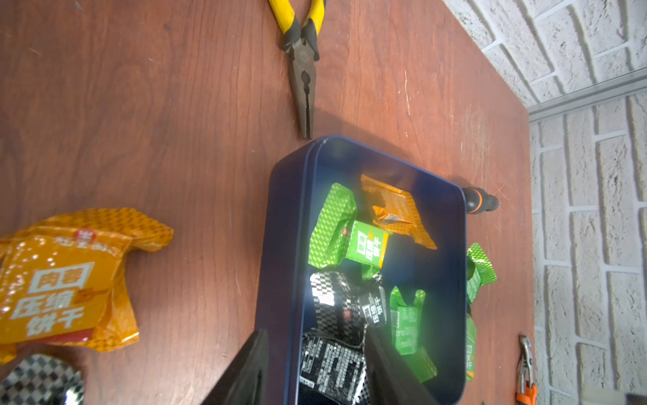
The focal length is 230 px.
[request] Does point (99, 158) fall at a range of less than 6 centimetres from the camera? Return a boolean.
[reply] false
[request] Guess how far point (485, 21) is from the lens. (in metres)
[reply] Depth: 0.417 metres.
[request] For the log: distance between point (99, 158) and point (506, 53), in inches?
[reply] About 26.7 inches apart.
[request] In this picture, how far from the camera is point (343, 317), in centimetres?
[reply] I'd say 18.0 centimetres.
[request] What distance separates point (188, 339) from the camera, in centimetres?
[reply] It's 13.8 centimetres away.
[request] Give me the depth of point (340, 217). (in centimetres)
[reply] Maybe 19.7 centimetres.
